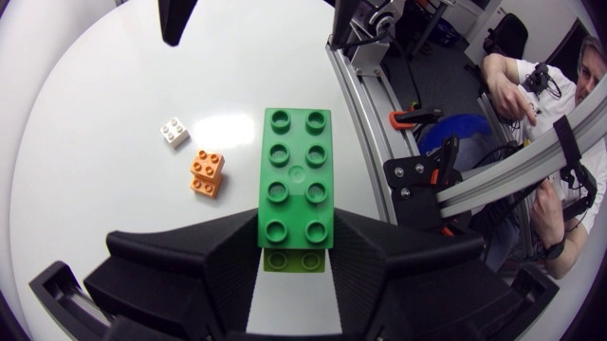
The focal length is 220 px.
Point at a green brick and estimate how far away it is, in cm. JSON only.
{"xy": [296, 181], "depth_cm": 9.2}
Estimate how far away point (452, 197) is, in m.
0.174
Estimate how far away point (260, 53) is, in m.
0.375
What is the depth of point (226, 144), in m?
0.290
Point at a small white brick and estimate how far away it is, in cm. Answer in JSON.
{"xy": [175, 134], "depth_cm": 26.5}
